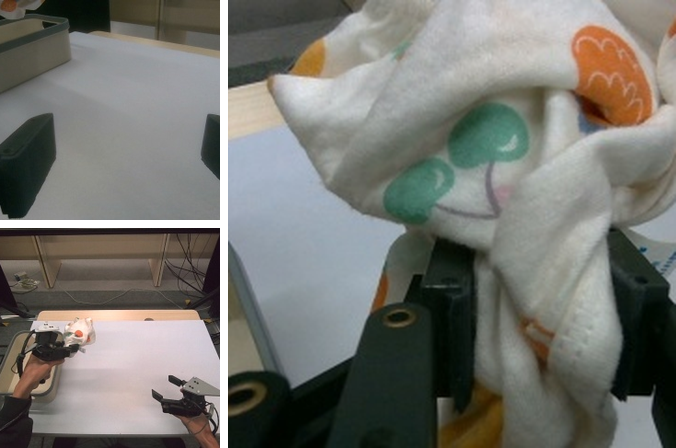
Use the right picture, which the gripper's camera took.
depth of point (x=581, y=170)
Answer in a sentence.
The distance between the lens and point (x=581, y=170) is 0.073 m.
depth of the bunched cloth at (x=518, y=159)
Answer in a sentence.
The distance between the lens and the bunched cloth at (x=518, y=159) is 0.080 m.
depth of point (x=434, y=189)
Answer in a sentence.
The distance between the lens and point (x=434, y=189) is 0.083 m.
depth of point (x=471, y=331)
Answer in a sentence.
The distance between the lens and point (x=471, y=331) is 0.079 m.
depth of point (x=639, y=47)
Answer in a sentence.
The distance between the lens and point (x=639, y=47) is 0.090 m.
